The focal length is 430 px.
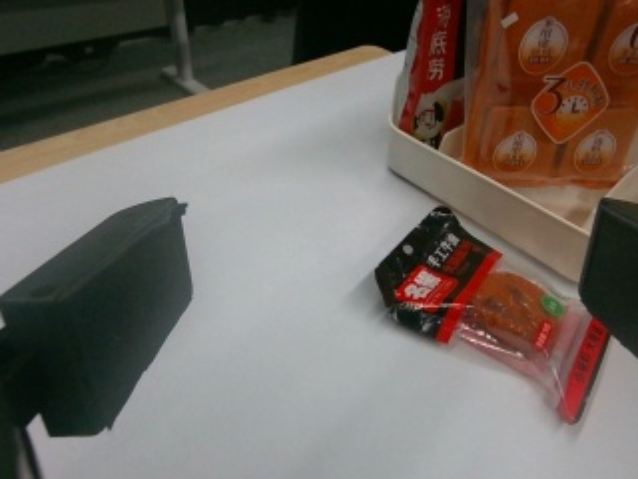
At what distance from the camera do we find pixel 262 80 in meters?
0.568

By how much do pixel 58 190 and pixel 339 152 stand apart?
241mm

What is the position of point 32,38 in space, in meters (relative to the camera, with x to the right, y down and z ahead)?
(-0.929, -0.655, 1.496)

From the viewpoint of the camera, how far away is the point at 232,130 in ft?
1.457

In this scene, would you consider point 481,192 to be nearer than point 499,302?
No

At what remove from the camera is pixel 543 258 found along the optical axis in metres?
0.324

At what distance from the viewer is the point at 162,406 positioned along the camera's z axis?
238mm

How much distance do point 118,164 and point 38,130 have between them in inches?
58.65

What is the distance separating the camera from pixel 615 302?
0.078 meters

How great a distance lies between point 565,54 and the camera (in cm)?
29.1

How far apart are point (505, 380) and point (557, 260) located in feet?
0.364

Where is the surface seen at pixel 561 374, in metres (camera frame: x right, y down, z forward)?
(0.148, 0.083, 0.251)

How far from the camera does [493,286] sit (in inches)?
11.42

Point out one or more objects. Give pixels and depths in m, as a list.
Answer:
- packet (489,300): 0.279 m

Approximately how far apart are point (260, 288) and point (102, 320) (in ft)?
0.774

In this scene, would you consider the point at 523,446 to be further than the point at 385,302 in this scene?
No

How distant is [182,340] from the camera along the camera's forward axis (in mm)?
268
